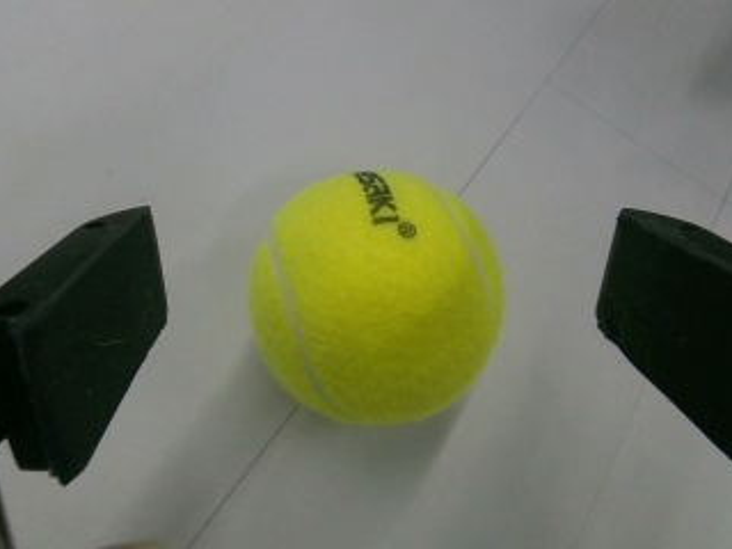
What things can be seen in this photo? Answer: A yellow tennis ball and two dark gripper fingers are in view.
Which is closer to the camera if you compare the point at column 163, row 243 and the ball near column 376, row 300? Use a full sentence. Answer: Between the point at column 163, row 243 and the ball near column 376, row 300, the one more in the foreground is the ball near column 376, row 300.
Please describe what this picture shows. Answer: A bright yellow tennis ball with dark lettering rests on a pale, seamed surface between the two open dark fingers of a gripper.
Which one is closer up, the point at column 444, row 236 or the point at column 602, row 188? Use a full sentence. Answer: Measured from the camera, the closer of the point at column 444, row 236 and the point at column 602, row 188 is the point at column 444, row 236.
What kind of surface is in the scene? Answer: It is a smooth, pale grey or white surface with thin dark seam lines, like a tiled floor.
